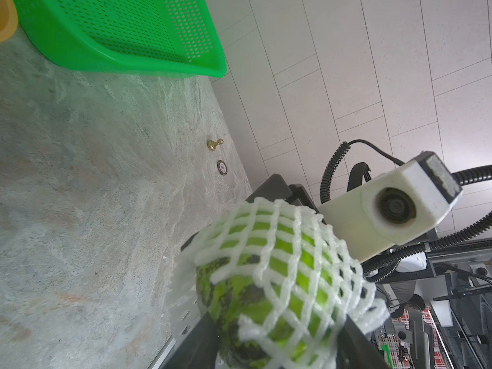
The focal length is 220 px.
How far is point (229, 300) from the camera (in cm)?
7.9
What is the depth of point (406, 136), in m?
0.593
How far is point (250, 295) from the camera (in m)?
0.077
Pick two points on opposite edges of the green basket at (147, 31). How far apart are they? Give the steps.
Real size ~ 33.2 cm
Opposite edges: (26, 33), (216, 33)
Apparent size = 216 - 26 = 190 px
